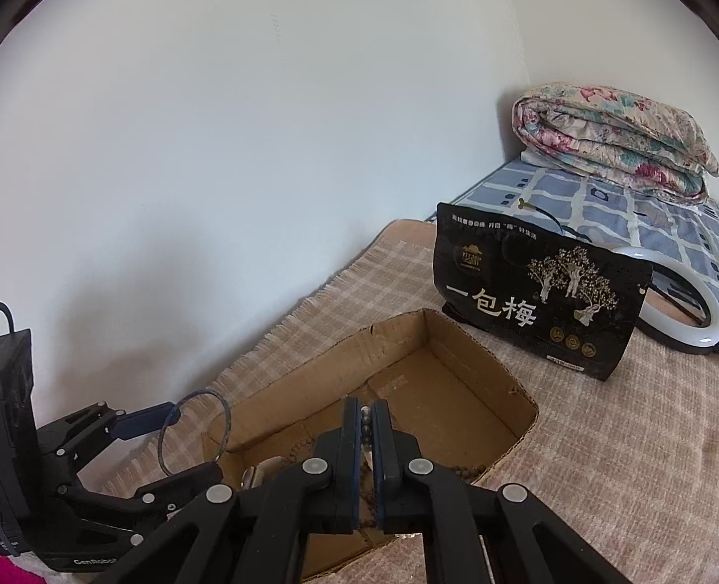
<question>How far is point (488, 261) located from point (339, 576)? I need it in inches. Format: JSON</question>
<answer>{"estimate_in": 13.0}</answer>
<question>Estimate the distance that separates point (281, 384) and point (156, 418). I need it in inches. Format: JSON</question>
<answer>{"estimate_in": 4.9}</answer>
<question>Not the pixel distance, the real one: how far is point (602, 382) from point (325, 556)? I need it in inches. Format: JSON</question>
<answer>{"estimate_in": 12.9}</answer>
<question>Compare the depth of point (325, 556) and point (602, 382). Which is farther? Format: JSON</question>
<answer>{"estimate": "point (602, 382)"}</answer>
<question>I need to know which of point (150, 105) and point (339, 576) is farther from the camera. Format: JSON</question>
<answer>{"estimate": "point (150, 105)"}</answer>
